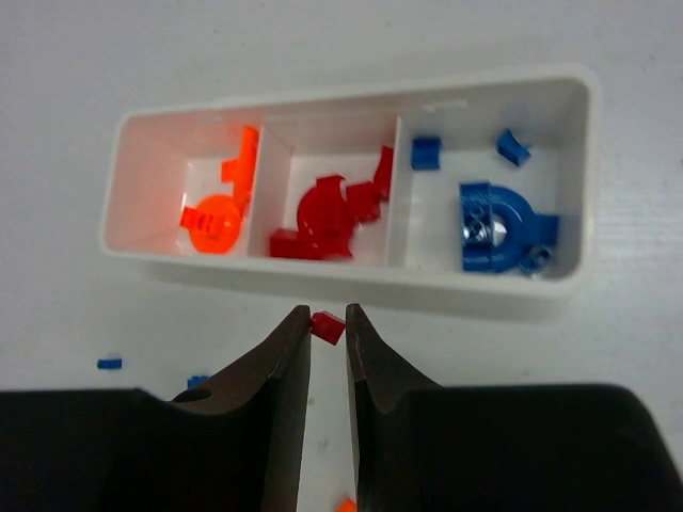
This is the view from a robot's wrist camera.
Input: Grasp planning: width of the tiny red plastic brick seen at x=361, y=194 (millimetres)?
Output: Approximately 18 mm.
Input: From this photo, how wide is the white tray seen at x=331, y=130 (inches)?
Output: Approximately 3.8 in.
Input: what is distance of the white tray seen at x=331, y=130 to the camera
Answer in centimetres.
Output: Approximately 25.4 cm.
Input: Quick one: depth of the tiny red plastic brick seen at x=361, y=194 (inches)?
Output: Approximately 9.8 in.
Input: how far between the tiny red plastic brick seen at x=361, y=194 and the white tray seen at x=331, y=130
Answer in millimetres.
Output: Approximately 44 mm.
